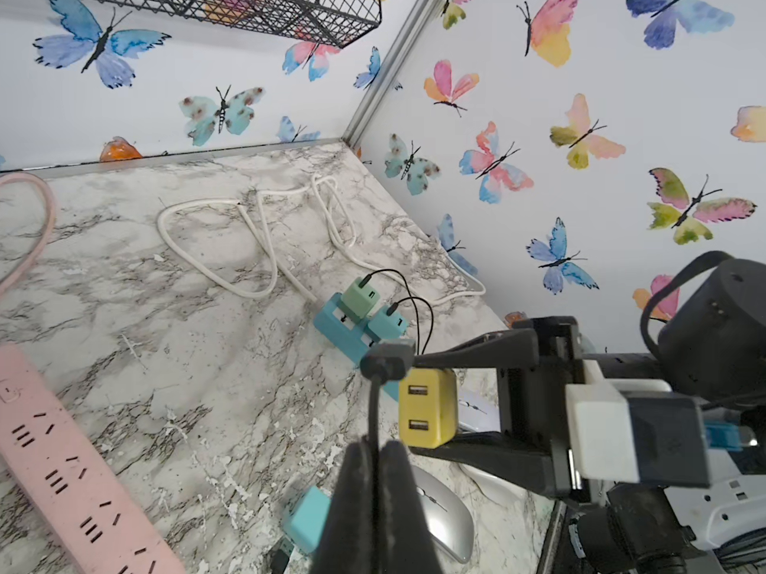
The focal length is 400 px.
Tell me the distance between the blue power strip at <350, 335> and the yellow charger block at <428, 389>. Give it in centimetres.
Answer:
About 31.3 cm.
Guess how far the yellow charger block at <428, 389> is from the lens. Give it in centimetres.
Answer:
About 22.7 cm from the camera.
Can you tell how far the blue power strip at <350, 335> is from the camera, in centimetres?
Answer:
It's 53.2 cm away.
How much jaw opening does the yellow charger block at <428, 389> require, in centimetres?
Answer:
3.4 cm wide.
